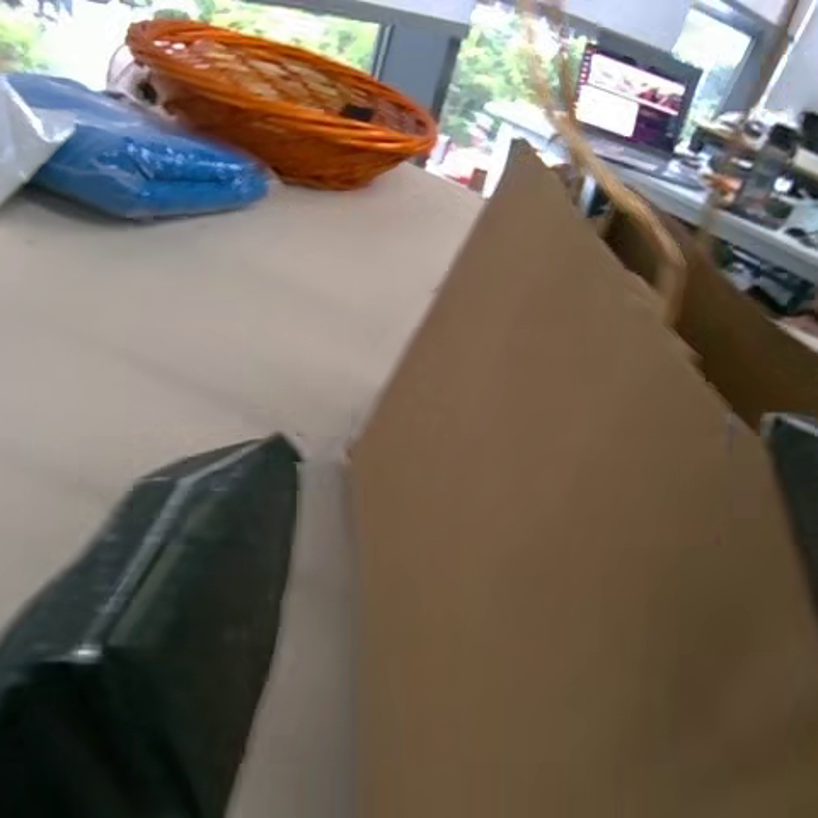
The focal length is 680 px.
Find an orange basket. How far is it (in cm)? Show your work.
Position in the image: (329, 126)
Endpoints: (130, 48), (407, 159)
Size in the image = √((407 - 130)² + (159 - 48)²) = 298 px
True size ≈ 23.6 cm
Distance from the camera = focal length × true size / size in the image = 680 × 23.6 / 298 = 53.9 cm
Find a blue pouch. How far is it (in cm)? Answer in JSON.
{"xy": [128, 162], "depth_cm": 39.7}
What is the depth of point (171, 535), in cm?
6.3
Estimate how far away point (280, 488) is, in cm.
9.1
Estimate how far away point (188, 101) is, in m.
0.52
